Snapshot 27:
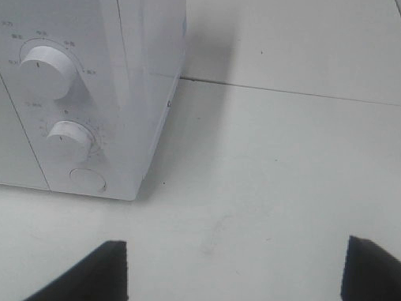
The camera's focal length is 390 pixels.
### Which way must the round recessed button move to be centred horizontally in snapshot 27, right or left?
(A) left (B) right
B

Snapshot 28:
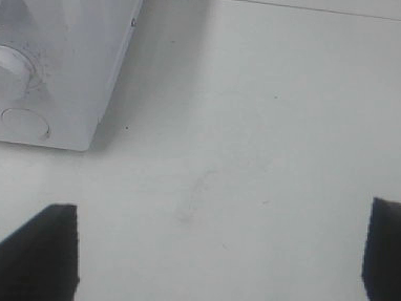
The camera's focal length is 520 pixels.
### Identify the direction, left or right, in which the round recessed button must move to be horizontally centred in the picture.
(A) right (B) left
A

